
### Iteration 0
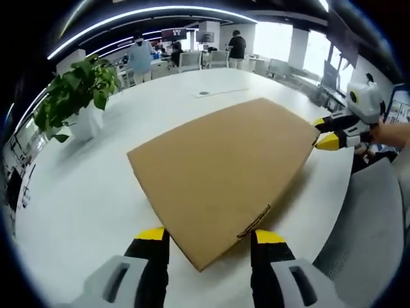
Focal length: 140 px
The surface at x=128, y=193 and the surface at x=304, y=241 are 32 cm apart.
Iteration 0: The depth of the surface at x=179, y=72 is 198 cm.

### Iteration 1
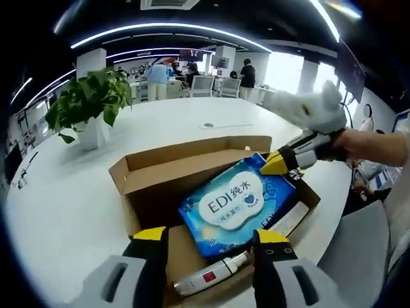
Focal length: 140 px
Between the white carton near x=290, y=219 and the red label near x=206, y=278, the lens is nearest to the red label.

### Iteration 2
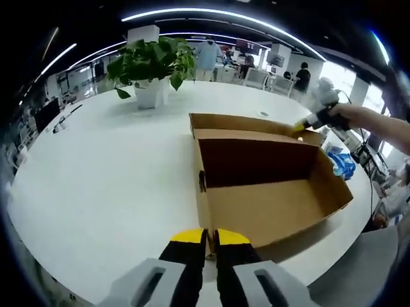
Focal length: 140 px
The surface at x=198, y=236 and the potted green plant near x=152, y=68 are 46 cm apart.
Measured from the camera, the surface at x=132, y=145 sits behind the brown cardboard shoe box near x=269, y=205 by 8 cm.
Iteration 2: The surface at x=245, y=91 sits 79 cm from the camera.

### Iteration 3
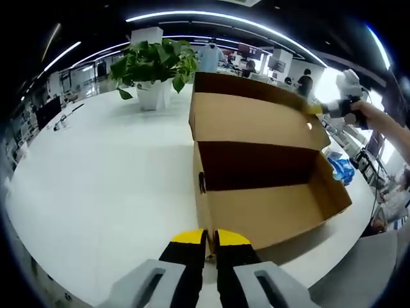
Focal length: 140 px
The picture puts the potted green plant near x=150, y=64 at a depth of 29 cm.
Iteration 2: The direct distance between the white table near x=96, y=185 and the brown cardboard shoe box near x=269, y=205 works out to 35 cm.
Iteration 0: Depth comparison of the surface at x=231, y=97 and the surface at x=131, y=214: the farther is the surface at x=231, y=97.
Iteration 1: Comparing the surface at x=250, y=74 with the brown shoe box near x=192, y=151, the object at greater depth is the surface at x=250, y=74.
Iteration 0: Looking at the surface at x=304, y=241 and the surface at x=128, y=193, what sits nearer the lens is the surface at x=304, y=241.
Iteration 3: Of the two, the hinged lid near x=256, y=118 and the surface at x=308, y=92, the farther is the surface at x=308, y=92.
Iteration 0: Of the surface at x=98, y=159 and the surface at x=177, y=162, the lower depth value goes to the surface at x=177, y=162.
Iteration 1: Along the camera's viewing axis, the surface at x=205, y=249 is 16 cm out.
